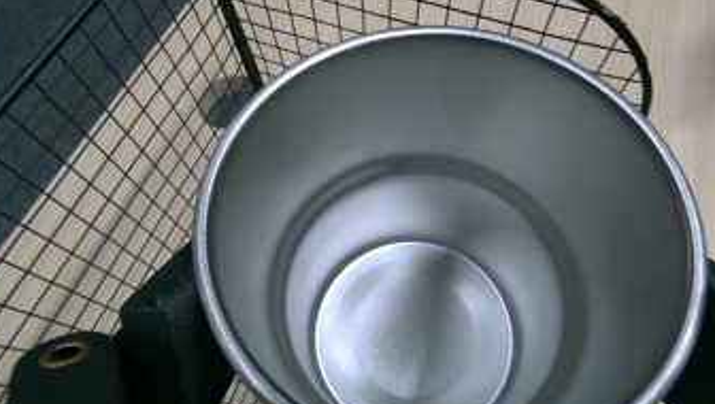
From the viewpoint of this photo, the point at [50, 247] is 30.3 cm away.
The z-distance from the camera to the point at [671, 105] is 32.6 cm.
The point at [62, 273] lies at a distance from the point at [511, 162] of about 29.7 cm.
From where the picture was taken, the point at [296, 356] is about 9.4 cm away.
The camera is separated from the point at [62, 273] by 29.3 cm.
